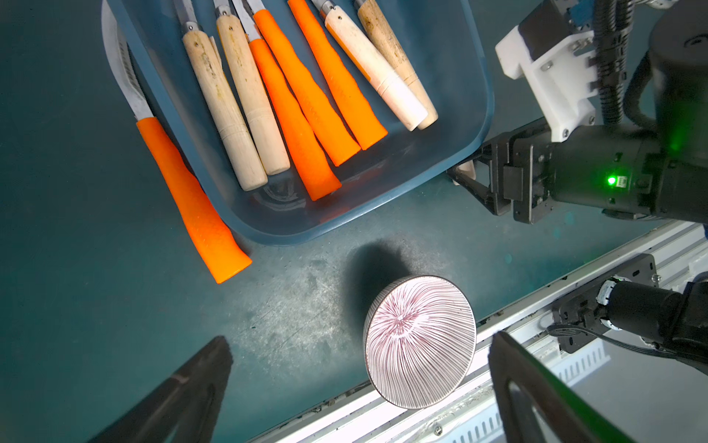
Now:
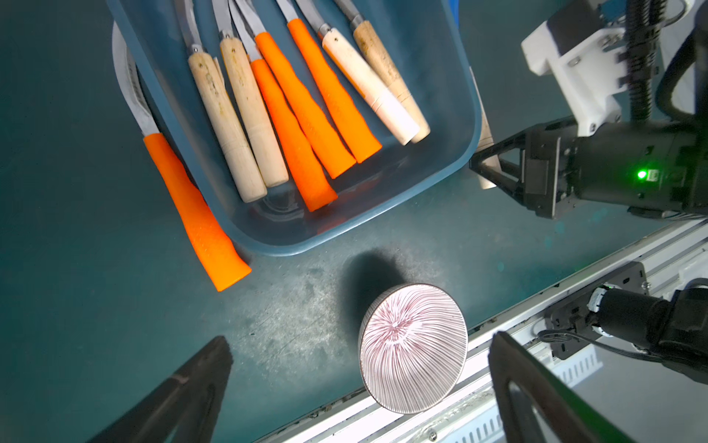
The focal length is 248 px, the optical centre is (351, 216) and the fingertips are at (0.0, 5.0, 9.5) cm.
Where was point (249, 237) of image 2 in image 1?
[249, 226]
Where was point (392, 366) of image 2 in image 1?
[398, 359]
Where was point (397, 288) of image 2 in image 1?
[403, 280]
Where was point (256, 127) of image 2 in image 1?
[255, 110]
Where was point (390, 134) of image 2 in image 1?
[396, 120]
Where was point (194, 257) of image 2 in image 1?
[192, 249]
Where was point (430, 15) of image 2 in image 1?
out of view
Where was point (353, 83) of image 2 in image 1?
[357, 65]
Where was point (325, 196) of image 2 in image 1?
[328, 185]
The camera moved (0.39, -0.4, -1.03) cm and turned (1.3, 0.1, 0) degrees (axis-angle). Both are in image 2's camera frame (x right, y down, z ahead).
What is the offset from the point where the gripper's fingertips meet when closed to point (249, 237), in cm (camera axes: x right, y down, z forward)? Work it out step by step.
In image 1: (249, 226)
Lens distortion: small
With the camera's turn undone = (249, 226) rotated by (-1.3, -0.1, 0) degrees = (248, 232)
Shift in y = 232 - 237 = -5 px, too small to triangulate
Depth by eye ≈ 18.0 cm
Right of the camera = (x - centre x) · depth / focal length = (249 - 351) · 18.0 / 248 = -7.4 cm
Down from the camera = (y - centre y) · depth / focal length = (237 - 216) · 18.0 / 248 = 1.5 cm
From the fingertips = (right, down, depth) - fingertips = (-7.4, 1.5, 18.0) - (0.0, 5.0, 9.5) = (-7.4, -3.5, 8.5) cm
If I closed now, would that point be between the fingertips? no
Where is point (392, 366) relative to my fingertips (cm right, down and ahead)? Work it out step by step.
In image 1: (398, 359)
Lens distortion: small
With the camera's turn undone = (398, 359) rotated by (-1.3, -0.1, 0) degrees = (398, 367)
Shift in x = 398 - 392 = 6 px, too small to triangulate
Depth by eye ≈ 26.0 cm
Right of the camera ≈ 4.4 cm
Down from the camera ≈ 14.7 cm
From the fingertips = (right, down, depth) - fingertips = (4.4, 14.7, 26.0) - (0.0, 5.0, 9.5) = (4.4, 9.7, 16.5) cm
If I closed now, would that point be between the fingertips? no
